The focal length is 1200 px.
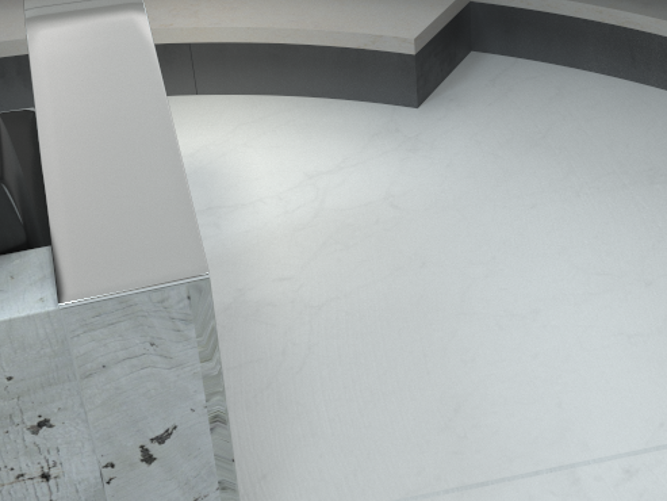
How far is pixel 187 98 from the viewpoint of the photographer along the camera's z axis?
9.43 ft

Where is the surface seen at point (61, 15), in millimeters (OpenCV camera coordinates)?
(-347, -303, 1571)

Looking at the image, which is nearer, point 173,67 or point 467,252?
point 467,252

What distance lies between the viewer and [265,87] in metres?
2.84

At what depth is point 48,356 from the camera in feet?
4.21

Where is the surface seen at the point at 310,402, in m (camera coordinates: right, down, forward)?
(-0.03, 0.23, 1.90)

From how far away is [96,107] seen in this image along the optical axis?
4.72 feet

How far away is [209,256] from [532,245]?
0.60 meters

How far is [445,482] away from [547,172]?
0.91 metres

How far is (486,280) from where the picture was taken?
2.13 metres

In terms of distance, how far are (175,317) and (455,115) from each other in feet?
4.98

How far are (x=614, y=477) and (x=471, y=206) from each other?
2.56 ft

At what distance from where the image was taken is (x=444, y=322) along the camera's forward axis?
2.04 meters

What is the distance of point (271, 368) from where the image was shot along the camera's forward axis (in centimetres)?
198

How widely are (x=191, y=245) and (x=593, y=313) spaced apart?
0.95m

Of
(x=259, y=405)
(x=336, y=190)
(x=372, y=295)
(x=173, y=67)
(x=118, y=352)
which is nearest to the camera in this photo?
(x=118, y=352)

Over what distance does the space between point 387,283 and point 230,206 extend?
0.43m

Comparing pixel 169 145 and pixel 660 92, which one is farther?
pixel 660 92

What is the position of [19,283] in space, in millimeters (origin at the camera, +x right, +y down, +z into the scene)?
(-315, 31, 1268)

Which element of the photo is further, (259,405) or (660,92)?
(660,92)

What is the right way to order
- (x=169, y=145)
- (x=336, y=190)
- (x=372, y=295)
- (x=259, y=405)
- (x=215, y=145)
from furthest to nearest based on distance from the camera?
1. (x=215, y=145)
2. (x=336, y=190)
3. (x=372, y=295)
4. (x=259, y=405)
5. (x=169, y=145)

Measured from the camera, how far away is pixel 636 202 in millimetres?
2312

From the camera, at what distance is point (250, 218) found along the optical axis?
2.38 m
